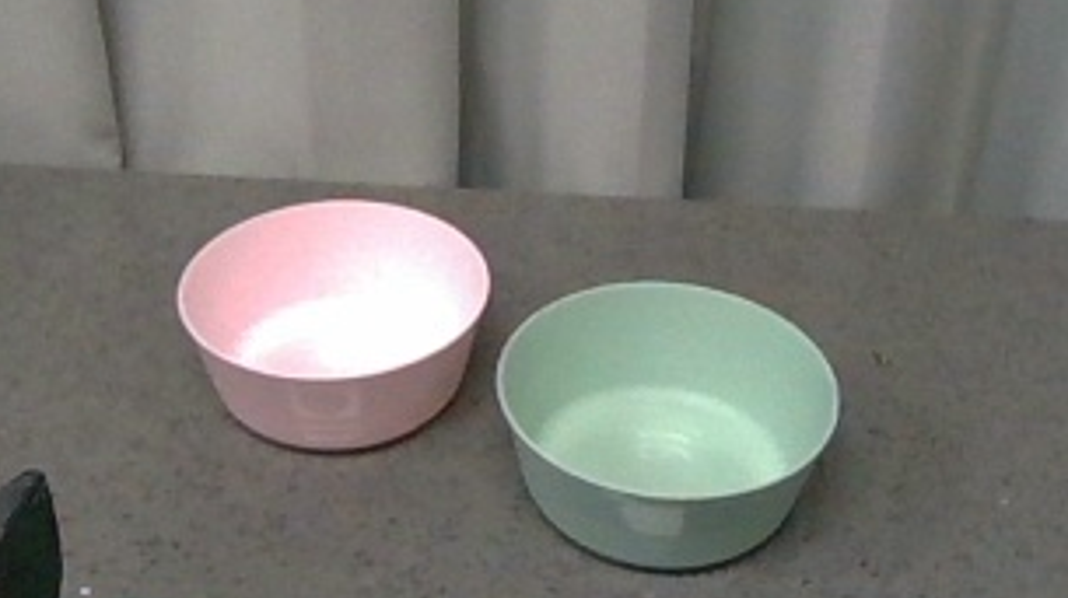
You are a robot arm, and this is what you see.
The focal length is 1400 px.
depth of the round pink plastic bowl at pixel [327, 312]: 59.2cm.
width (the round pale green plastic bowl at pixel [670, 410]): 11.3cm.
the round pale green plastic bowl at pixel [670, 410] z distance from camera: 53.6cm.
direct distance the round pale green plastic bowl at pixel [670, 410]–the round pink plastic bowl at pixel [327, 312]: 15.3cm.
